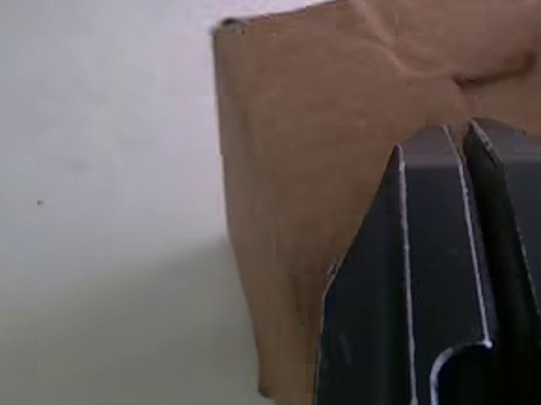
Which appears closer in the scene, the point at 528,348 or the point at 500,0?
the point at 528,348

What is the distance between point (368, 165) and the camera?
0.343 feet

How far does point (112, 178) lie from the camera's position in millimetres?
163

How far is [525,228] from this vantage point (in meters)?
0.066

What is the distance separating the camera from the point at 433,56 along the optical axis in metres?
0.115

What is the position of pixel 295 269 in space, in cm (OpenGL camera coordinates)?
(0.4, -0.9, -9.4)

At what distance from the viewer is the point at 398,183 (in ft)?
0.274

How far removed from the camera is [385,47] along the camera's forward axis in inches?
4.59

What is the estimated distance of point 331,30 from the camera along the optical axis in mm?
118

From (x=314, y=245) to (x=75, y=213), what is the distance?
76 millimetres

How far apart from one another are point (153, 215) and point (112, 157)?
0.019m

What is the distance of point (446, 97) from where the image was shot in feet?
0.363

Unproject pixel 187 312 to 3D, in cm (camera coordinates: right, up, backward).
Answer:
(-1.4, -2.0, -14.1)

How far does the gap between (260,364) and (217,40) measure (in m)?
0.056

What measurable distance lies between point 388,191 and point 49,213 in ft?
0.312

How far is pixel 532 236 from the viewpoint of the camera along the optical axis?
0.215 ft

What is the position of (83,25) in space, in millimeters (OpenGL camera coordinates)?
(-47, 45, -191)

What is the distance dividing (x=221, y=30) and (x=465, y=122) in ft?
0.139
